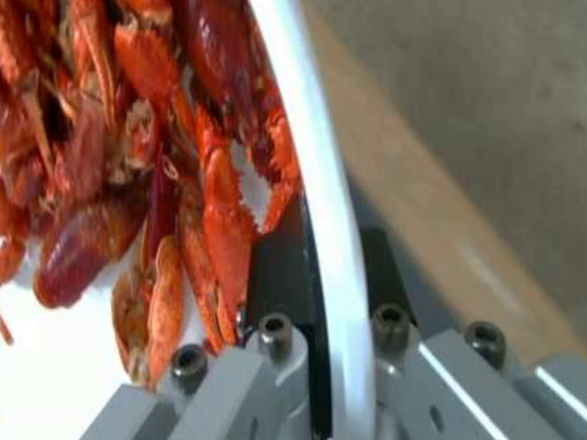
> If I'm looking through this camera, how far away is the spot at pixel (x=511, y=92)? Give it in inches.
around 31.5in
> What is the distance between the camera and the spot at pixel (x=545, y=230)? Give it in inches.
around 32.1in
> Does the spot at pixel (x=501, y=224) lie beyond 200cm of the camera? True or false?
false
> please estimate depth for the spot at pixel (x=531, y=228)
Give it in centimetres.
around 82.8cm
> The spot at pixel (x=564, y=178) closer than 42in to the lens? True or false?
true
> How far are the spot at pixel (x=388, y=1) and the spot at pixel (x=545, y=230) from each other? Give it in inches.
around 17.3in
